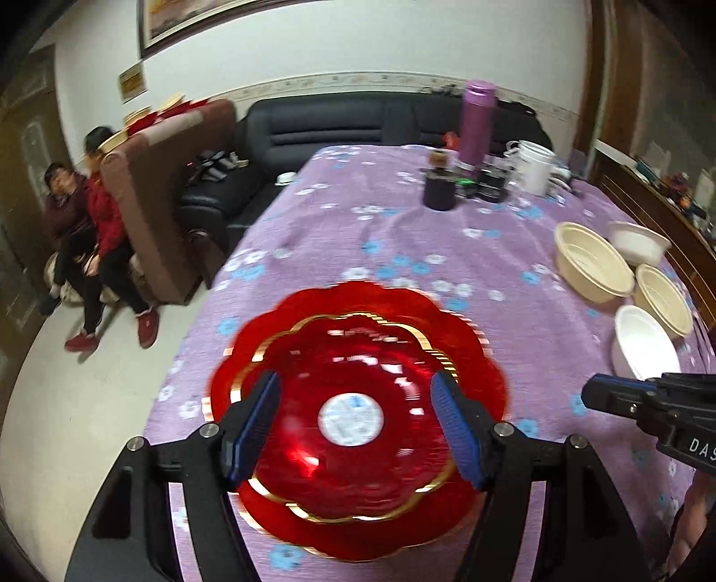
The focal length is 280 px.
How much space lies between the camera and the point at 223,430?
0.237ft

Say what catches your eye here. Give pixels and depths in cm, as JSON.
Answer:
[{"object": "white cup", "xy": [535, 173], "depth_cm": 44.4}, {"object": "black sofa", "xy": [340, 134], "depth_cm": 127.7}, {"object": "larger red plate", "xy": [358, 533], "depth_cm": 11.7}, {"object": "purple flask", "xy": [478, 121], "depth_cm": 40.9}, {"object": "dark jar", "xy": [441, 190], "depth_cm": 39.2}, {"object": "brown armchair", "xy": [161, 193], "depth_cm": 94.2}]

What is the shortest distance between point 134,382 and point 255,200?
1.104 metres

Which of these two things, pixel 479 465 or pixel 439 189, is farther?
pixel 439 189

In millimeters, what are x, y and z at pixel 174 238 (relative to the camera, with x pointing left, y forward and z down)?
(898, 1115, -311)

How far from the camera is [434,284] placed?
296mm

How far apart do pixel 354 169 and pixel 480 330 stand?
1.389 feet

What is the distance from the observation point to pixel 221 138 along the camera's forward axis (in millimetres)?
1287

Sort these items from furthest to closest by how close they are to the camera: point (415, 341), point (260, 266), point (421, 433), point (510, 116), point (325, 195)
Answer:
point (510, 116) > point (325, 195) > point (260, 266) > point (415, 341) > point (421, 433)

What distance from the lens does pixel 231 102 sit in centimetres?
131.1

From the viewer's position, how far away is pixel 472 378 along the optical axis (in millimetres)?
183

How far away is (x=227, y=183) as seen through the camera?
1.126m

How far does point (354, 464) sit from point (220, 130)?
5.826 feet

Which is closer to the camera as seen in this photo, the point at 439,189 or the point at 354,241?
the point at 354,241

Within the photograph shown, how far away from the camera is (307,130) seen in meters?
1.278

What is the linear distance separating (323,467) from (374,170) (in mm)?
532

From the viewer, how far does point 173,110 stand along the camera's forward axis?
2.934ft

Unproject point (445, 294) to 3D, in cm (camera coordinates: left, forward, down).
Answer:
(-9.5, 28.5, -0.7)
